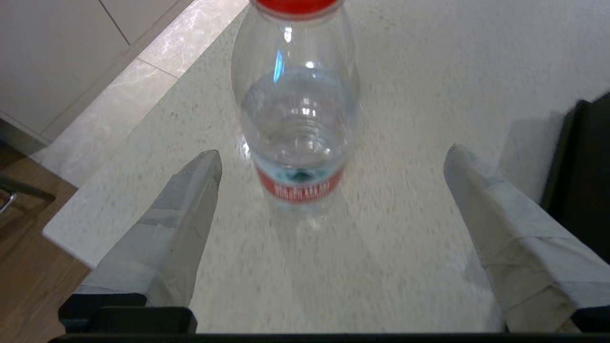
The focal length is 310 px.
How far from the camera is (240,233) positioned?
0.26 m

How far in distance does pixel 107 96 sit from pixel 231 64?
1.30 m

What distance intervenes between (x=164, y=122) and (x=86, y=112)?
1313 mm

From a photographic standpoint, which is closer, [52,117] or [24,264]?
[24,264]

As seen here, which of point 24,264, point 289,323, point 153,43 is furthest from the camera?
point 153,43

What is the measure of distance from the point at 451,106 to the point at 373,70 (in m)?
0.09

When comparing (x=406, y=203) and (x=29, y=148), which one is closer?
(x=406, y=203)

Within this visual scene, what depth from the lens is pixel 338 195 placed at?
27.1 cm

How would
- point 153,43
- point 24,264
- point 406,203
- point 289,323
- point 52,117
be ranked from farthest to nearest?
1. point 153,43
2. point 52,117
3. point 24,264
4. point 406,203
5. point 289,323

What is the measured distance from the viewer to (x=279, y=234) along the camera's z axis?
25.8 cm

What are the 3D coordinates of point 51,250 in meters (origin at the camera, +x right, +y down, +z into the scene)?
(-0.909, 0.280, 1.079)

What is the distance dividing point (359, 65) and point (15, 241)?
140.3 cm

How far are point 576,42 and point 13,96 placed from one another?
1540 millimetres

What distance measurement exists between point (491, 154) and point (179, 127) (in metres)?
0.30

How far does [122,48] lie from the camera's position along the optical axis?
1.32 m

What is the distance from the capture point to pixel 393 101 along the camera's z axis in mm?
312

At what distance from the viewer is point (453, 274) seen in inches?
9.67

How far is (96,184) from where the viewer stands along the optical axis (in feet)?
0.92

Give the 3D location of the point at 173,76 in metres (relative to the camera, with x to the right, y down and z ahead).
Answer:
(-0.590, -0.426, 1.355)

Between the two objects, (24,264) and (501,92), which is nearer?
(501,92)

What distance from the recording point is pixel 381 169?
0.923ft

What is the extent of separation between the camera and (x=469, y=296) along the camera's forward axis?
0.24 meters

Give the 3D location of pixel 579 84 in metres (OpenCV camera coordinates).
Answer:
(0.290, -0.094, 0.325)
